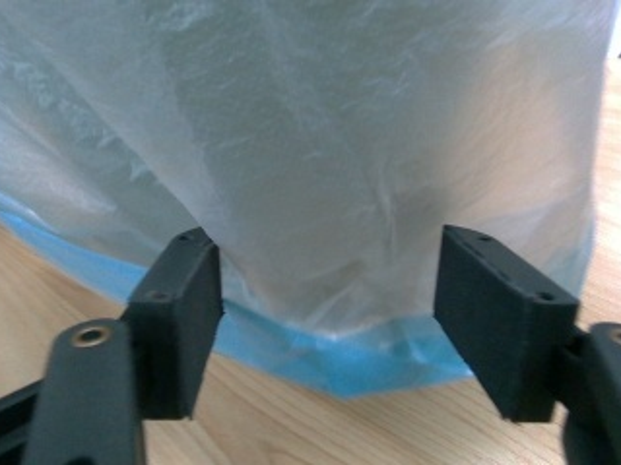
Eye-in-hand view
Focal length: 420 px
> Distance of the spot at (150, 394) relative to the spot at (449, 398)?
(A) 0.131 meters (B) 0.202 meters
(A)
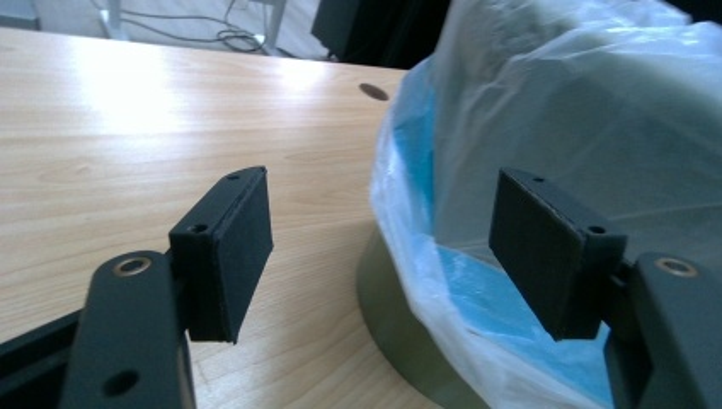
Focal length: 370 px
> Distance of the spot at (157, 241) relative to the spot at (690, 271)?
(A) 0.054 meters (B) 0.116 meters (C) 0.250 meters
(C)
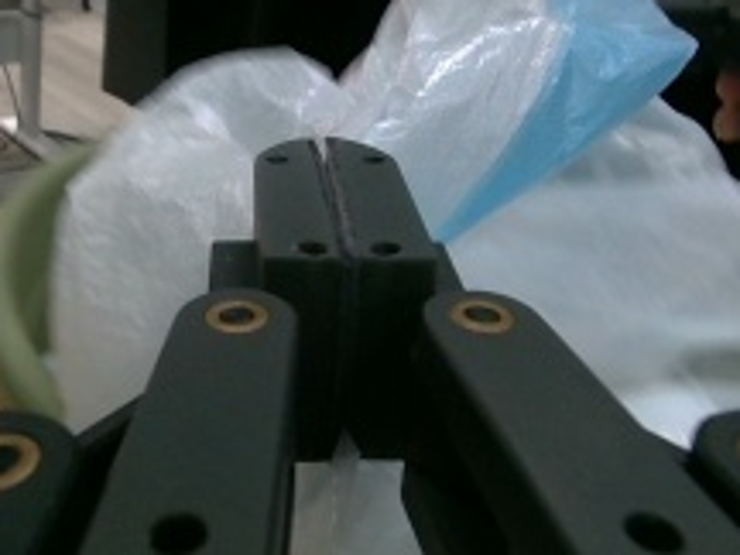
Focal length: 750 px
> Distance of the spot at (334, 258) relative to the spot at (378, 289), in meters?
0.006 meters
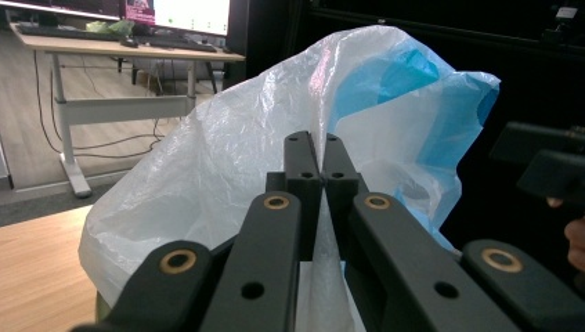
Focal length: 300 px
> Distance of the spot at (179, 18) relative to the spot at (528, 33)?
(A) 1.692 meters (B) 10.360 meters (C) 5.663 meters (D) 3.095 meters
(A)
